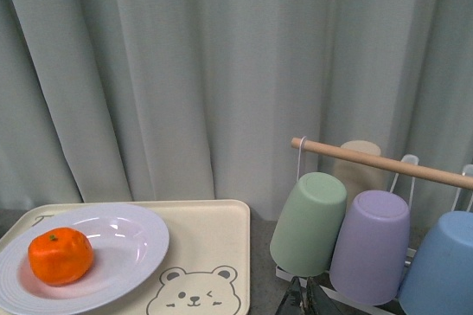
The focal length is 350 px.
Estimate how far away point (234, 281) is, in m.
0.467
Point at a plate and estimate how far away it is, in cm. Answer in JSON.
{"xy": [128, 257], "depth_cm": 49.9}
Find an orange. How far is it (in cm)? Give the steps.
Position in the image: (60, 254)
Opposite edges: (50, 231), (72, 283)
Size in the image = √((72 - 50)² + (283 - 231)²) = 56 px
Real size ≈ 7.4 cm
Depth = focal length · real size / size in the image = 350 · 7.4 / 56 = 46.2 cm
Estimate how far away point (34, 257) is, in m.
0.425
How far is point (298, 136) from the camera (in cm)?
51.0
